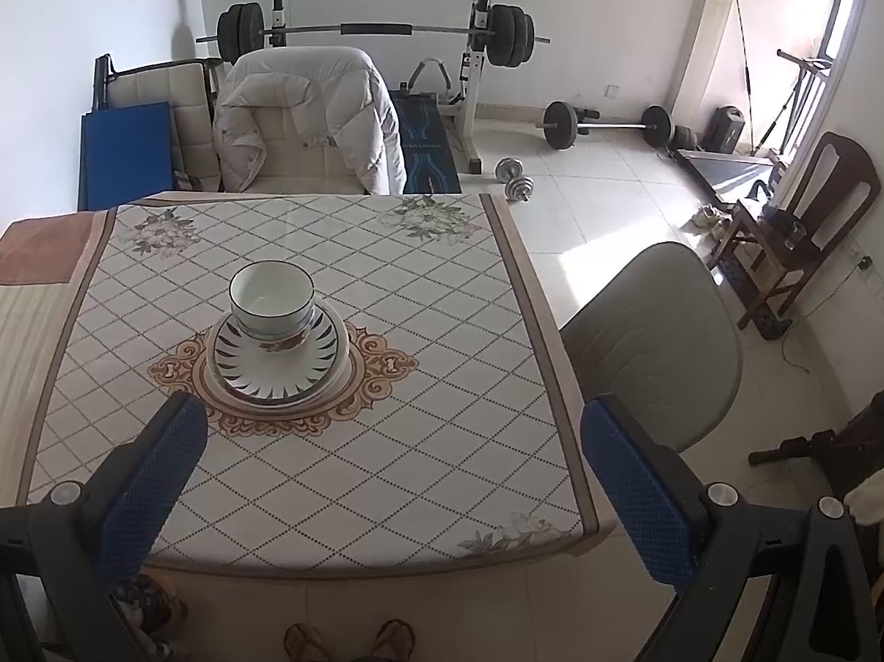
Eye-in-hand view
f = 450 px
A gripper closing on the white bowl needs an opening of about 11 cm.
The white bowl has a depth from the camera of 59 cm.
